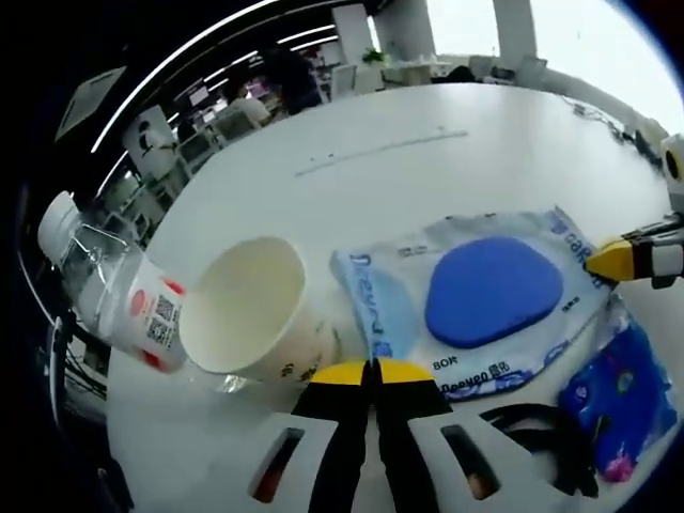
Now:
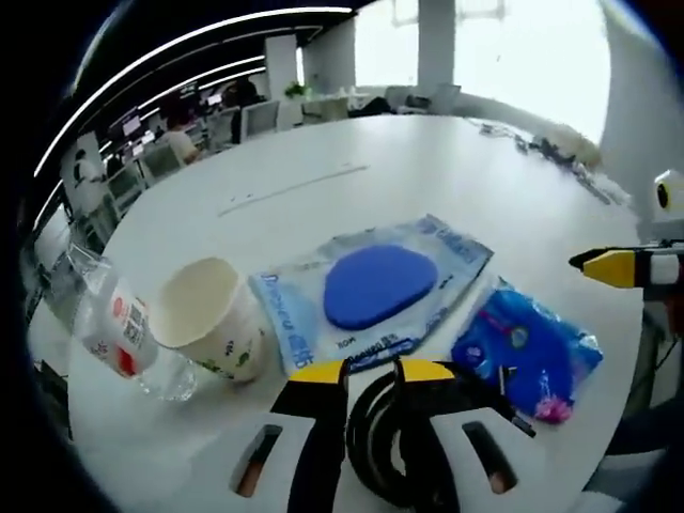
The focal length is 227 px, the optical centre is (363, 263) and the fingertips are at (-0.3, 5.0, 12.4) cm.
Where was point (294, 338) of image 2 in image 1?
[381, 345]
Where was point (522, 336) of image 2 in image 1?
[627, 381]
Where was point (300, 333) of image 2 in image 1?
[389, 341]
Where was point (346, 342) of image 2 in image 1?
[445, 362]
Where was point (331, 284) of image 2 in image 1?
[438, 282]
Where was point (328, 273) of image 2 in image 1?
[436, 265]
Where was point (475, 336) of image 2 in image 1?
[587, 375]
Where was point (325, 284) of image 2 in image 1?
[430, 281]
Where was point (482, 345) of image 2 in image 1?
[590, 386]
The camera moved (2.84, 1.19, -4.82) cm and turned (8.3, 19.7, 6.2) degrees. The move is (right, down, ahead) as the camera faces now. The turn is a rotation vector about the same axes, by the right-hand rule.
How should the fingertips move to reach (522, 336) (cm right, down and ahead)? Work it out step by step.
Match in image 1: (627, 381)
Lens distortion: too large to triangulate
Estimated depth ~ 14.0 cm
Right of the camera ~ 12.4 cm
Down from the camera ~ 5.7 cm
Offset = (right, down, depth) - fingertips = (12.4, 5.7, 14.0) - (-0.3, 5.0, 12.4) = (12.7, 0.7, 1.6) cm
Would closing now pinch that exact spot? no
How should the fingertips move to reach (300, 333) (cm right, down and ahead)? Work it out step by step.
Match in image 1: (389, 341)
Lens distortion: small
With the camera's turn undone = (389, 341) rotated by (-8.3, -19.7, -6.2) degrees = (320, 382)
Shift in y = 382 - 333 = 49 px
Pixels from centre = 382 - 263 = 119 px
Depth = (focal length * move down - pixels from centre * move ahead) / shift = (227 * 1.19 - 119 * (-4.82)) / 49 = (270.13 - (-573.58)) / 49 = 843.71 / 49 = 17.2 cm
Right of the camera ~ -5.1 cm
Down from the camera ~ 5.7 cm
Offset = (right, down, depth) - fingertips = (-5.1, 5.7, 17.2) - (-0.3, 5.0, 12.4) = (-4.8, 0.7, 4.8) cm
Would closing now pinch that exact spot? no
